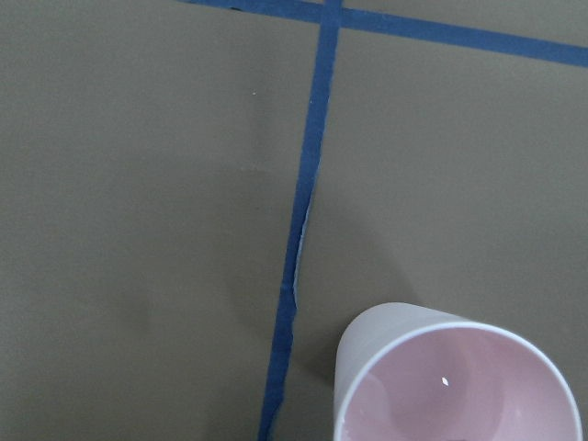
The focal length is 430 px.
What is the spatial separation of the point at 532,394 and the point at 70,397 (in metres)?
0.211

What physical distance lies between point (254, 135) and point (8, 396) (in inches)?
7.06

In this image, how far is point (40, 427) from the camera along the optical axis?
21.3 cm

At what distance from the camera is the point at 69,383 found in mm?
213

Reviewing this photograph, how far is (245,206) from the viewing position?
0.699ft

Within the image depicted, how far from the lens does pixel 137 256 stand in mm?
213

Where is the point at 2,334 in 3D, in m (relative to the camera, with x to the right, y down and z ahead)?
(-0.146, 0.056, 0.212)

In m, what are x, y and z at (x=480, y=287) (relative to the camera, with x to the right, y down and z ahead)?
(0.094, 0.032, 0.214)

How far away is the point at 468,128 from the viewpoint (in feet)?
0.701

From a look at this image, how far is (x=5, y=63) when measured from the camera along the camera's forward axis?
0.692 feet

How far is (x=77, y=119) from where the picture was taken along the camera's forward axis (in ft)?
0.694

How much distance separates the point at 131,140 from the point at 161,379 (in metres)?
0.120

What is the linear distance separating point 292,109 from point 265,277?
0.085 meters

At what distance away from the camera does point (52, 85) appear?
0.693 ft

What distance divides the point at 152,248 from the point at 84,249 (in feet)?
0.111

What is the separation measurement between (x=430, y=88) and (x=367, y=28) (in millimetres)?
44

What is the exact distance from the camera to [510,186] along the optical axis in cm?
21.4

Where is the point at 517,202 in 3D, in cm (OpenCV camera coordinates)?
(11.2, -1.0, 21.4)
